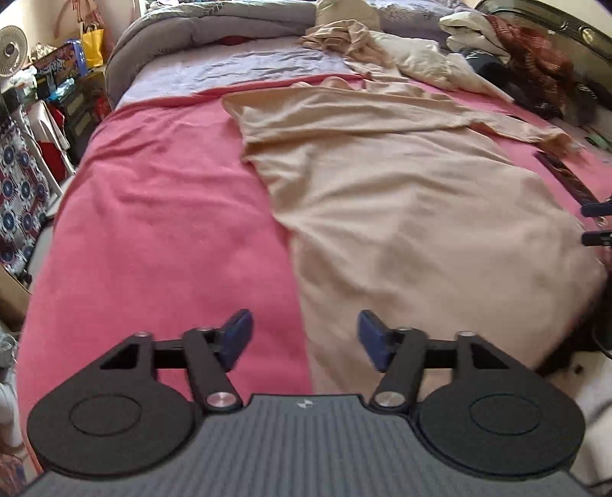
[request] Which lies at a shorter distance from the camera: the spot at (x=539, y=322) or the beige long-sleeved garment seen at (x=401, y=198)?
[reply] The spot at (x=539, y=322).
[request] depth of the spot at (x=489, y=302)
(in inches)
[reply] 7.5 inches.
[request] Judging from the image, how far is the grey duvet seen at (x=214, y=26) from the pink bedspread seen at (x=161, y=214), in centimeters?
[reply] 86.8 centimeters.
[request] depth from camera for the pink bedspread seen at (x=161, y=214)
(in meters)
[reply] 0.236 meters.
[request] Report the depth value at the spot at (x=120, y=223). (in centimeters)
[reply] 22.1 centimeters.
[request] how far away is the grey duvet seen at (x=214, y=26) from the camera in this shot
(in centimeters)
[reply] 69.9 centimeters.
